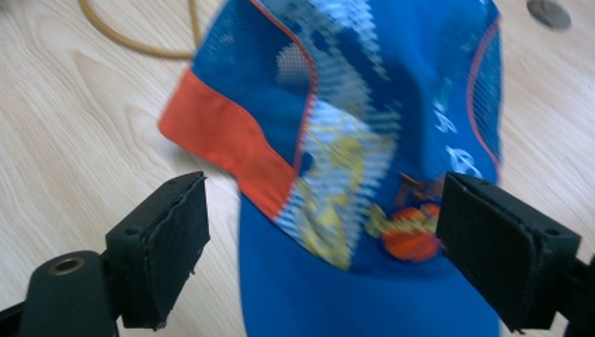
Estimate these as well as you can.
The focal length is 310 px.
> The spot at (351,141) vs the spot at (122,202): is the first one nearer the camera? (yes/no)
Yes
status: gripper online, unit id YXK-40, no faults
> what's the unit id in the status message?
YXK-40
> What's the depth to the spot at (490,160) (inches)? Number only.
6.1
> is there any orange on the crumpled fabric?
yes, there's an orange band on it.
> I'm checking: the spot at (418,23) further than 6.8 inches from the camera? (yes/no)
No
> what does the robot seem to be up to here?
it looks like it's handling or about to pick up a piece of fabric lying on a wooden surface.
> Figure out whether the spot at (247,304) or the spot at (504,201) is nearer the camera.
spot at (504,201)
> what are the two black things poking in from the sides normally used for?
they're gripper fingers, used for grabbing and holding things.
